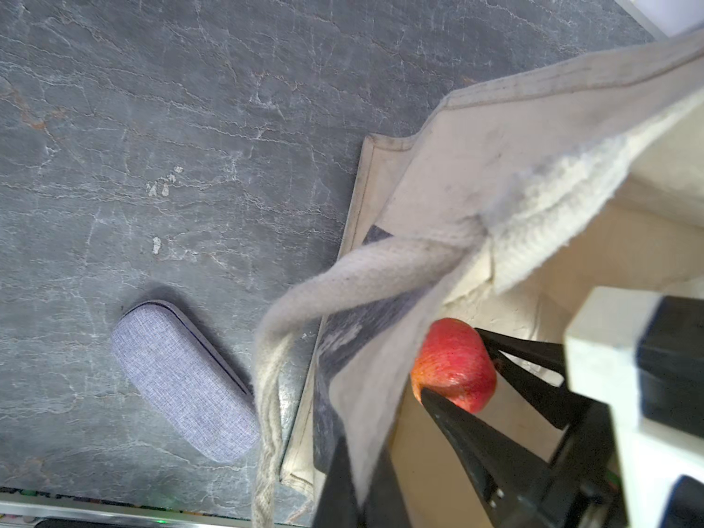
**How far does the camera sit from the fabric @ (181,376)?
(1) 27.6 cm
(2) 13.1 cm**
1

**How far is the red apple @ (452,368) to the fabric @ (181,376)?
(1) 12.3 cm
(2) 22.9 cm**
2

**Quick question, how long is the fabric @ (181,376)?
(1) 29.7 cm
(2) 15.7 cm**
2

